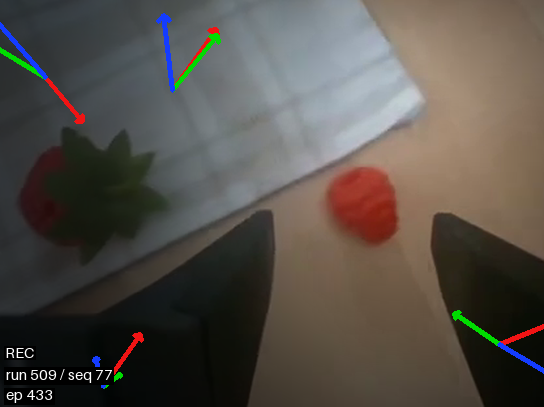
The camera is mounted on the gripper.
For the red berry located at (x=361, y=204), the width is 2.4 cm.
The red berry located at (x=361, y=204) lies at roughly 14.4 cm from the camera.
